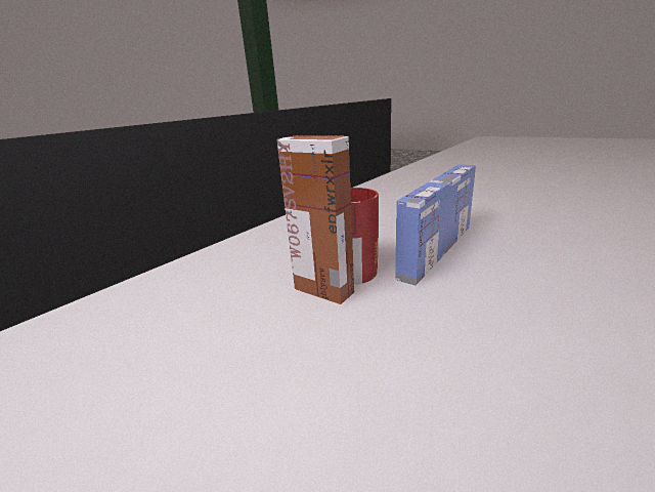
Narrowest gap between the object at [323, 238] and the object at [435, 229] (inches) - 1.6 in
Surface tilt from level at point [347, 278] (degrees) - 90 deg
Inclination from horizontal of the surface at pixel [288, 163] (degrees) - 90 deg
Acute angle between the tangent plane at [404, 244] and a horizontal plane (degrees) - 90 deg
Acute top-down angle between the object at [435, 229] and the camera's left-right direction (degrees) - 54 deg
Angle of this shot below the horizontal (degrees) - 24 deg
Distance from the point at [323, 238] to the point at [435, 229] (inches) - 4.4 in
